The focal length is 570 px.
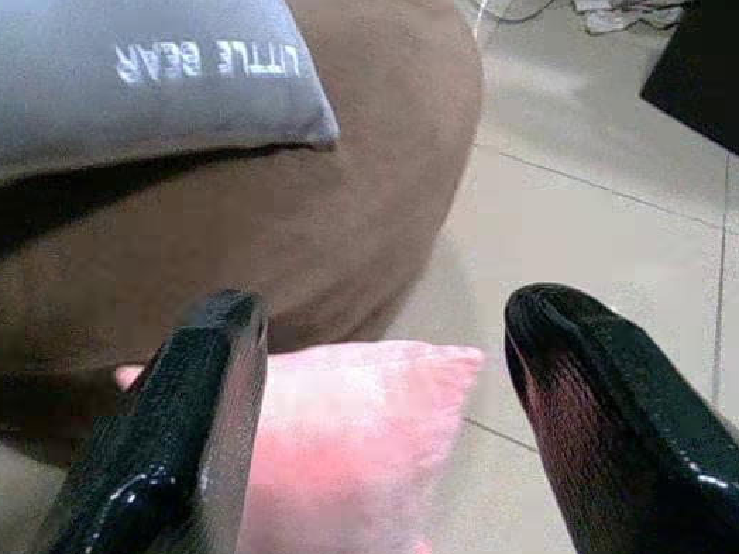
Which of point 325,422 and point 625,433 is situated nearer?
point 625,433

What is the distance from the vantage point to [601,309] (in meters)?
0.086

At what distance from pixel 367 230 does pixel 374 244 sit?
0.018 m

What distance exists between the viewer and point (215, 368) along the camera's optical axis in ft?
0.228

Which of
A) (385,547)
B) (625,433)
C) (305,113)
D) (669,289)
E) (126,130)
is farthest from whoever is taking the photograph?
(669,289)

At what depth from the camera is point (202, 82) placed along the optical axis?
41.0 cm

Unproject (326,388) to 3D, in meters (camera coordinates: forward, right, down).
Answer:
(0.449, -0.034, 0.086)

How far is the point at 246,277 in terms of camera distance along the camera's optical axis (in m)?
0.468

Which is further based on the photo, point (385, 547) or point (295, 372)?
point (385, 547)

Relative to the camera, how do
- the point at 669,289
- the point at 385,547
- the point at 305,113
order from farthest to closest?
the point at 669,289 > the point at 385,547 > the point at 305,113

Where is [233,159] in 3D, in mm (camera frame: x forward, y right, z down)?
(490, -119, -102)

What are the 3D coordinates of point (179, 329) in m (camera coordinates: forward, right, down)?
(0.076, -0.026, 0.007)

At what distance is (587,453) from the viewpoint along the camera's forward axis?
0.249 feet

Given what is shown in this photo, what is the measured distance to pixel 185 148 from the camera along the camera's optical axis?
17.71 inches

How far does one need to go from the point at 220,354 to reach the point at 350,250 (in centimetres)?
45.2

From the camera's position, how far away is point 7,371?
16.83 inches

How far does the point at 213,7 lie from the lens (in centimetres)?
41.0

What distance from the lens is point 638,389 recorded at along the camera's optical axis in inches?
2.68

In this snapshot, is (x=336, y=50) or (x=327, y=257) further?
(x=336, y=50)

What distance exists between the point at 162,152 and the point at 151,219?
0.178 ft

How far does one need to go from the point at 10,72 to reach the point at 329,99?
0.297m

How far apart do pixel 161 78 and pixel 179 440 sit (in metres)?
0.385

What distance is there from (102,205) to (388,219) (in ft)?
0.832
